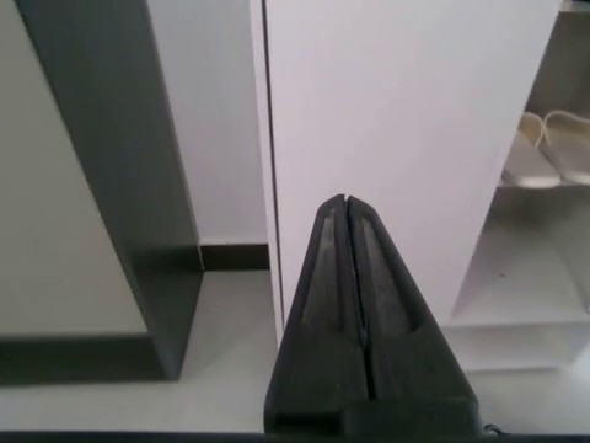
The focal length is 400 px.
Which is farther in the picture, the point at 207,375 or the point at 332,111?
the point at 207,375

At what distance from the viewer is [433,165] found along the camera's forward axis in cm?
39.1

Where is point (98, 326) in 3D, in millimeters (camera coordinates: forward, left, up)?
(540, 260, -140)

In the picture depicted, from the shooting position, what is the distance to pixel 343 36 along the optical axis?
0.316 metres

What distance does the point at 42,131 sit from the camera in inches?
14.42

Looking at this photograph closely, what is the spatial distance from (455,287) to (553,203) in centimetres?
30.0

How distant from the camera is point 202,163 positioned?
68.2 cm

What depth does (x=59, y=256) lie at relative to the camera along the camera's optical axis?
1.509 ft

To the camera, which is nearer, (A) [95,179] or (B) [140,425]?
(A) [95,179]

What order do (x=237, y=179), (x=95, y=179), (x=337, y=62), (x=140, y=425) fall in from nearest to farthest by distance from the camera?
(x=337, y=62)
(x=95, y=179)
(x=140, y=425)
(x=237, y=179)

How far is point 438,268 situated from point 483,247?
0.233 m

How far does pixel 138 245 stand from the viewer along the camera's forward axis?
0.497m

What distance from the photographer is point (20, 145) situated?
37.5 centimetres

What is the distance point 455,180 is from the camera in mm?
401

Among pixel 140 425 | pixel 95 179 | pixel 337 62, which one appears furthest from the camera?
pixel 140 425

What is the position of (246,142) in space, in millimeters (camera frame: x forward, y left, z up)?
(656, 78, 128)

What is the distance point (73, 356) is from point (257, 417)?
11.85 inches

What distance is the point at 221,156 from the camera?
0.675 m

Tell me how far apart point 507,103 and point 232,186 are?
18.51 inches

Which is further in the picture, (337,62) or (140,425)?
(140,425)

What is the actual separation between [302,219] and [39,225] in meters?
0.278

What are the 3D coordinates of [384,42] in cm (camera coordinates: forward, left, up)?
(31.9, -7.2, 14.4)

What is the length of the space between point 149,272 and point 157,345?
11.4 cm
